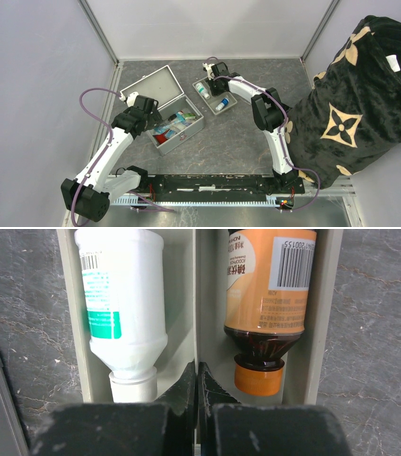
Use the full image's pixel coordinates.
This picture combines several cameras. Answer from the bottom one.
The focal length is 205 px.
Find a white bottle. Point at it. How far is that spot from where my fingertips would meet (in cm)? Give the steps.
Where the fingertips would meet: pixel (197, 366), depth ≈ 15.0 cm
White bottle: pixel (123, 309), depth ≈ 10.2 cm
Forward = object depth - fingertip depth = 10.2 - 15.0 = -4.8 cm
Right of the fingertips ≈ -3.7 cm
Down from the fingertips ≈ -3.4 cm
Distance = √(forward² + right² + down²) = √((-4.8)² + (-3.7)² + (-3.4)²) = 6.9 cm
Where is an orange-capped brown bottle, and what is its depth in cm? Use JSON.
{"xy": [267, 300], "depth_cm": 10.5}
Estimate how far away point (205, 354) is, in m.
0.155
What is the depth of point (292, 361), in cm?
14.6
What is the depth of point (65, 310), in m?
0.151
